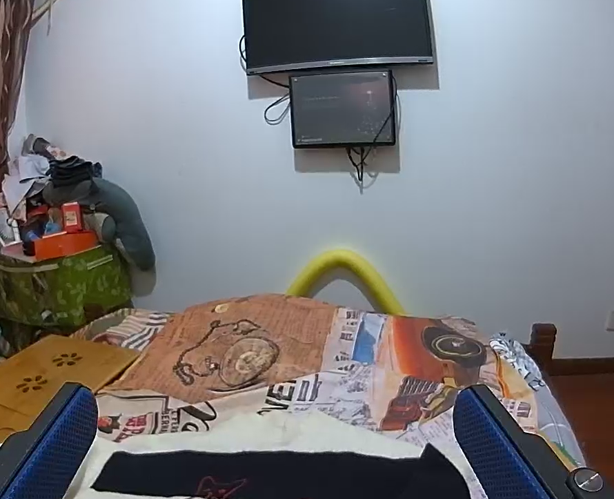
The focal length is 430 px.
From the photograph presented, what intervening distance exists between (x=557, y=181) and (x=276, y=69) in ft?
3.942

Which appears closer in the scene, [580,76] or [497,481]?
[497,481]

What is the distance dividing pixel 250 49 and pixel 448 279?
1218 millimetres

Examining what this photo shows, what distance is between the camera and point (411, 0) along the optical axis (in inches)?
55.05

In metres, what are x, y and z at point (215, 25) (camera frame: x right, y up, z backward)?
(-0.379, 0.980, -1.649)

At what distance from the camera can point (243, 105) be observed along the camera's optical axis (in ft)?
5.590

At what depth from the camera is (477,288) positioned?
64.90 inches

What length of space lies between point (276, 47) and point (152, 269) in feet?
3.804

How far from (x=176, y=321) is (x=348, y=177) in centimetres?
95.0

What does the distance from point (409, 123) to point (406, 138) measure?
0.061m

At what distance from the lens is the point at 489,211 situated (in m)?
1.577

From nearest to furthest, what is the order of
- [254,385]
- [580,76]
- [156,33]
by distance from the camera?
[254,385] → [580,76] → [156,33]

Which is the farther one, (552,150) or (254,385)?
(552,150)

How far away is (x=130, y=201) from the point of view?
69.71 inches

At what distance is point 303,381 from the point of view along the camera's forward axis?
689 millimetres

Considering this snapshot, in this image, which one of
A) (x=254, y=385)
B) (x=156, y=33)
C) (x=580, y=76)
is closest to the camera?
(x=254, y=385)

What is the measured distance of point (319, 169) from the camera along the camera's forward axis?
5.551 ft

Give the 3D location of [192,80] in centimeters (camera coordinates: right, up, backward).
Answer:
(-49.1, 74.9, -172.6)

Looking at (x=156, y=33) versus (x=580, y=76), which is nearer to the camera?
(x=580, y=76)

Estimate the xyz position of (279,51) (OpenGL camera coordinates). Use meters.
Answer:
(-0.095, 0.778, -1.547)

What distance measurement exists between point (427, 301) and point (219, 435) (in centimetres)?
132.1

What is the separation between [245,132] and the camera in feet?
5.660

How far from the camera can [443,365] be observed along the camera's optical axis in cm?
78.7
